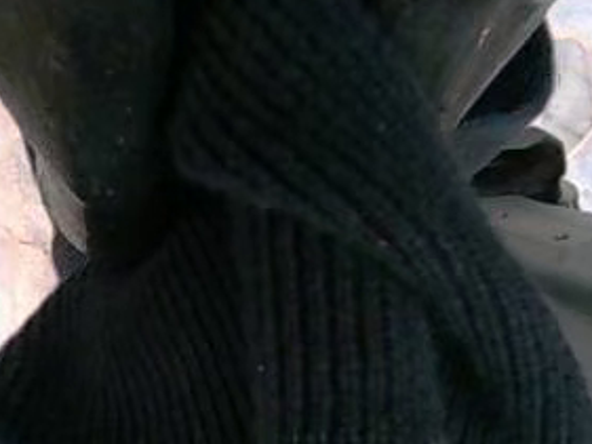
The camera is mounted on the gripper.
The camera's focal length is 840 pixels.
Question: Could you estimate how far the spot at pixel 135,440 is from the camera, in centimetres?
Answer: 6.9 centimetres

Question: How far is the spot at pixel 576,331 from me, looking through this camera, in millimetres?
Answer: 313 millimetres

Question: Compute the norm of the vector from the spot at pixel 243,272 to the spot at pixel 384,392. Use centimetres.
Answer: 1.3 centimetres

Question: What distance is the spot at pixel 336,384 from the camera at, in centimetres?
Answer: 6.2 centimetres

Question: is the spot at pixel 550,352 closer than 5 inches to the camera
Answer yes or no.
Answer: yes

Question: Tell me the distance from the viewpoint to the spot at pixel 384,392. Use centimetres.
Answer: 6.2 centimetres

